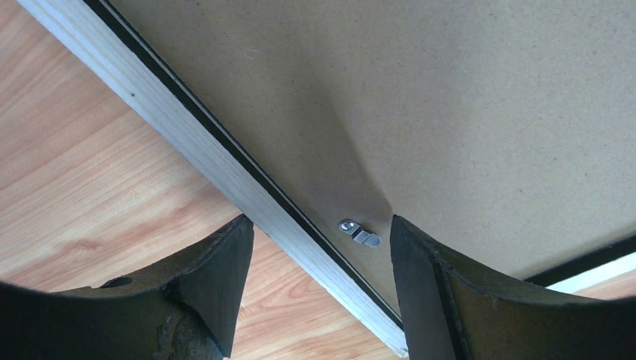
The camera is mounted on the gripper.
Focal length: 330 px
Query: The small metal clip left of the gripper?
Result: no
